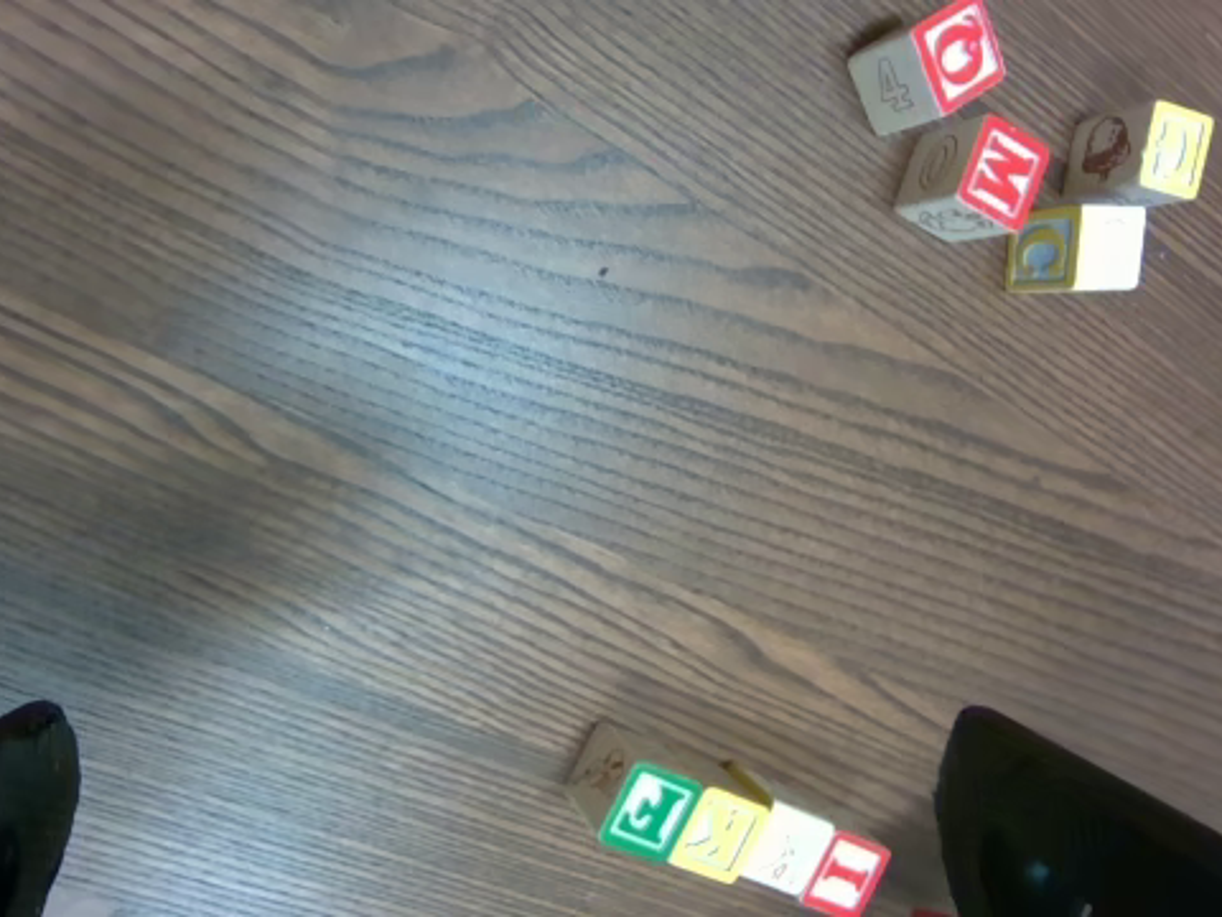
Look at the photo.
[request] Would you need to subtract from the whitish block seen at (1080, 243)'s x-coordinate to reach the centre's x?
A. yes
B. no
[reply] A.
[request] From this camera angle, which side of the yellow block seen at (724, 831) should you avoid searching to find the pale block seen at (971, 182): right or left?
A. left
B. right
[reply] A.
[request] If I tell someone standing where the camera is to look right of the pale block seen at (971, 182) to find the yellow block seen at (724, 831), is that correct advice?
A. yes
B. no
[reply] B.
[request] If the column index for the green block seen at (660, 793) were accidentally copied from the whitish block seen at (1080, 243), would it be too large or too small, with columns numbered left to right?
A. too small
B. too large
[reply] B.
